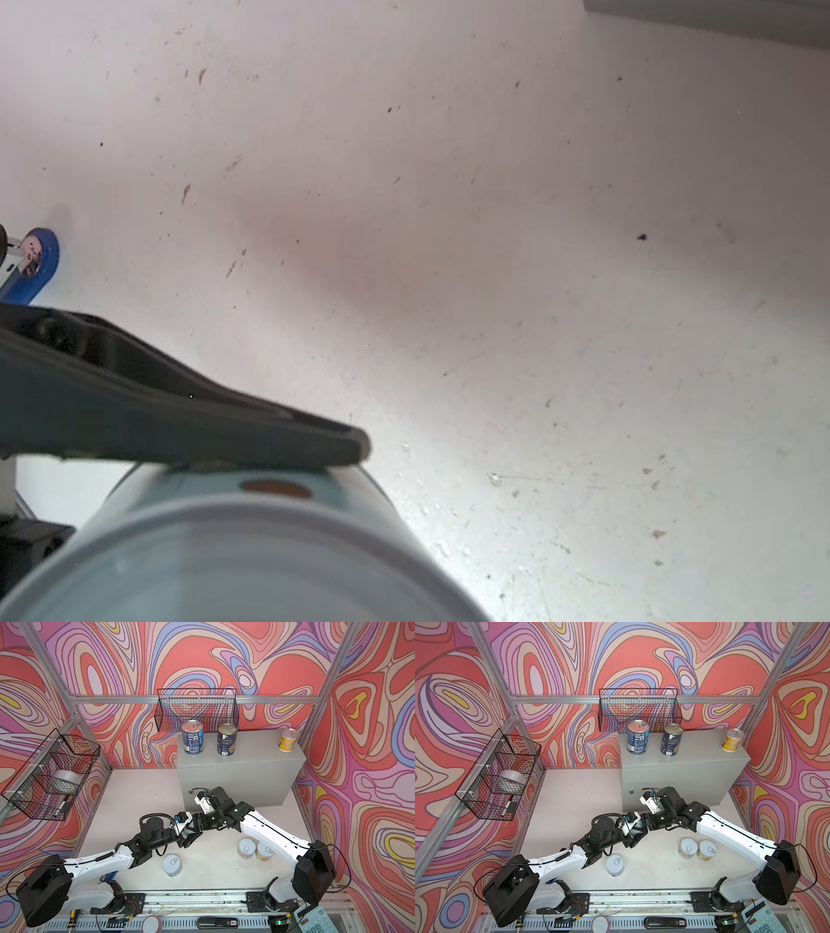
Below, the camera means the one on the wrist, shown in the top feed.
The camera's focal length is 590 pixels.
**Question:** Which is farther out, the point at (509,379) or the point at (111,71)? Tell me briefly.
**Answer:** The point at (111,71) lies farther out.

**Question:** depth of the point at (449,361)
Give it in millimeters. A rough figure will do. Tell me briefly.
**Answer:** Roughly 270 millimeters from the viewpoint.

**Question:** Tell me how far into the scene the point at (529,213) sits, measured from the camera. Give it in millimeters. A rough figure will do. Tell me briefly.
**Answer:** The depth is 265 millimeters.

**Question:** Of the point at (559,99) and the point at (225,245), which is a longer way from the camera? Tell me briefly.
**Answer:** The more distant is the point at (225,245).

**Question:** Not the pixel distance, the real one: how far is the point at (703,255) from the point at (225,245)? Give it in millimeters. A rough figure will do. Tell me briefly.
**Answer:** Approximately 211 millimeters.

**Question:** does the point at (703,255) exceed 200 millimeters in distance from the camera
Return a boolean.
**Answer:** true

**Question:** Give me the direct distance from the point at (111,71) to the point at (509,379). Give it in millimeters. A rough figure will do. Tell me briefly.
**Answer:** Looks like 307 millimeters.

